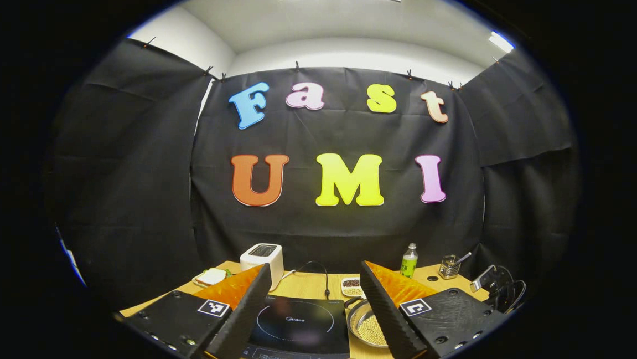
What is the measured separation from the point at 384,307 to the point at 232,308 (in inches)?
3.31

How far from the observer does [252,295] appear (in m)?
0.082

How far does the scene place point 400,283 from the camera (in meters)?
0.091

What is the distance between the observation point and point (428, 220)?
0.778 meters

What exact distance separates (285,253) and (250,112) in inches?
34.76

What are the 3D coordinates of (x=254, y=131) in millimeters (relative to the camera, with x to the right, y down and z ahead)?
(-346, -297, 882)

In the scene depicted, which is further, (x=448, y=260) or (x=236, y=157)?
(x=236, y=157)

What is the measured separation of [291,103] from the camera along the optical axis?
2.974 feet

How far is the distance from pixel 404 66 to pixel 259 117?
116.8 centimetres

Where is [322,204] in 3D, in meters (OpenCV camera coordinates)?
(0.019, 0.137, 0.837)

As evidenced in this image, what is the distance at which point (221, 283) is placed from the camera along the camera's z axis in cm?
8.7

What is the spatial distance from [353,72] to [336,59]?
0.253 m

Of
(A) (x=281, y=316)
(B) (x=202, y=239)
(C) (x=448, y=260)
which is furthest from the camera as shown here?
(B) (x=202, y=239)

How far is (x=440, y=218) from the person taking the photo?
30.33 inches

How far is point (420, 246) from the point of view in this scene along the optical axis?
29.58 inches

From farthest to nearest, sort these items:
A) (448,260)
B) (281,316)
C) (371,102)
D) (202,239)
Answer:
(371,102) → (202,239) → (448,260) → (281,316)

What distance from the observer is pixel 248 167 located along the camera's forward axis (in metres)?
0.855

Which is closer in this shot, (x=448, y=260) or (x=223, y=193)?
(x=448, y=260)

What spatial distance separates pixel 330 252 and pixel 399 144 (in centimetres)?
73.9

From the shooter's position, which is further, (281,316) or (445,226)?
(445,226)

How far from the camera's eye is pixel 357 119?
2.937 feet

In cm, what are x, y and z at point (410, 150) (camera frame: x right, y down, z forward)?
(49.9, -18.2, 85.7)

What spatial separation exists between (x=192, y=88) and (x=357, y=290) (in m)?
1.438
